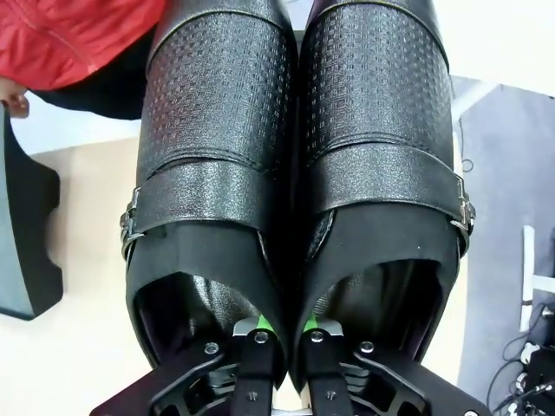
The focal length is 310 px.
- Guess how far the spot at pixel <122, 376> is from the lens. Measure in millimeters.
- 316 millimeters
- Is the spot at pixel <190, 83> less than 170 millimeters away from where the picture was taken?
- yes
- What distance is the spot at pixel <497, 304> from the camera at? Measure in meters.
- 1.082 meters
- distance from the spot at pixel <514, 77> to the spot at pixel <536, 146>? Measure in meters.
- 1.221 meters
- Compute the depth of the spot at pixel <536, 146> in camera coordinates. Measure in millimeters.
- 1121 millimeters
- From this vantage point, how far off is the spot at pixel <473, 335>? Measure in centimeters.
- 108.5 centimeters
